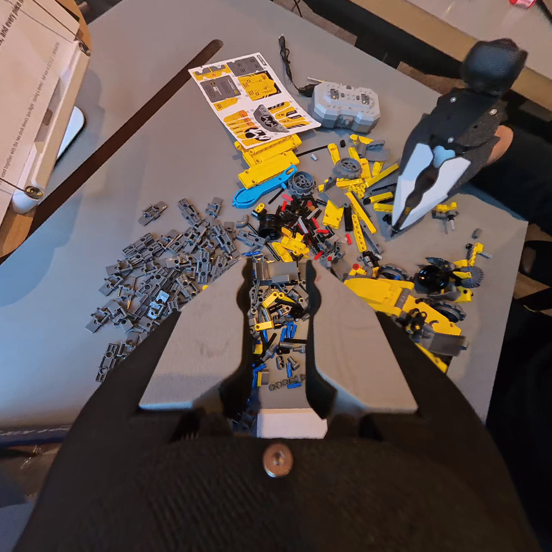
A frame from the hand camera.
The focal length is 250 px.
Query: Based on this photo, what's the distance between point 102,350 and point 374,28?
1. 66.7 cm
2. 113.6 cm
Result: 1
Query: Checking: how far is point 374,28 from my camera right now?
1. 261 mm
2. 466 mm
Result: 2
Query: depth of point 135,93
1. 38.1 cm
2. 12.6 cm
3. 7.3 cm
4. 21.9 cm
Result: 1
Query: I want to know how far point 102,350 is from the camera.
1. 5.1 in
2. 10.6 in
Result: 2
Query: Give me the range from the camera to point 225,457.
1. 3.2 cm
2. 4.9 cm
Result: 2
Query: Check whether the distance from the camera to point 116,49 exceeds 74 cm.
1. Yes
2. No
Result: 2
